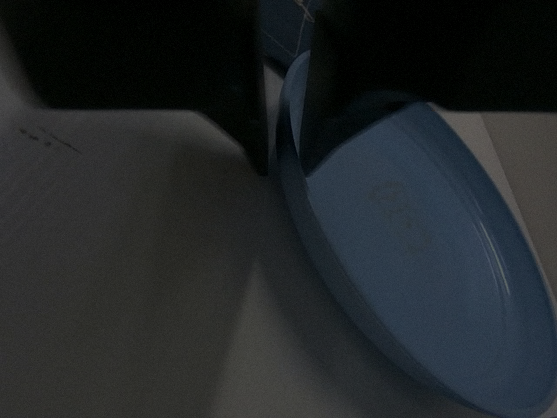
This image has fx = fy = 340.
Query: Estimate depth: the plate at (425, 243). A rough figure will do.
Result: 0.19 metres
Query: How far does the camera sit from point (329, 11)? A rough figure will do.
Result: 0.08 metres
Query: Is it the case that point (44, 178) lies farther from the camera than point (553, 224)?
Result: no
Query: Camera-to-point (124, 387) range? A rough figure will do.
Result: 0.08 metres
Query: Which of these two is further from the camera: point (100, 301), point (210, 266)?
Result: point (210, 266)
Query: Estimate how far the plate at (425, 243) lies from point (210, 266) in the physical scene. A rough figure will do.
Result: 0.13 metres
